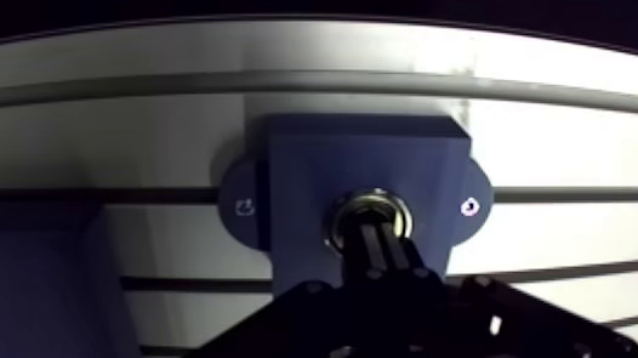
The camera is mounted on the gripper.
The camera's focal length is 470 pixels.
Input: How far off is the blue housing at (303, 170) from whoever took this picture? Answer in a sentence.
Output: Looking through the camera, the blue housing at (303, 170) is about 16.9 centimetres away.
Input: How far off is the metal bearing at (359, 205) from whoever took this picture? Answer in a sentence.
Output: Looking through the camera, the metal bearing at (359, 205) is about 17.4 centimetres away.
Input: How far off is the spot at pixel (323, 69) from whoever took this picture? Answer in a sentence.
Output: Looking through the camera, the spot at pixel (323, 69) is about 17.6 centimetres away.
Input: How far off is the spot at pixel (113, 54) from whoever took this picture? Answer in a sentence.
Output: Looking through the camera, the spot at pixel (113, 54) is about 16.6 centimetres away.
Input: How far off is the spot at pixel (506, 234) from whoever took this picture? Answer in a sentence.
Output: Looking through the camera, the spot at pixel (506, 234) is about 21.6 centimetres away.
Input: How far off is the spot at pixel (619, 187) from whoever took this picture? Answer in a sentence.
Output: Looking through the camera, the spot at pixel (619, 187) is about 21.7 centimetres away.
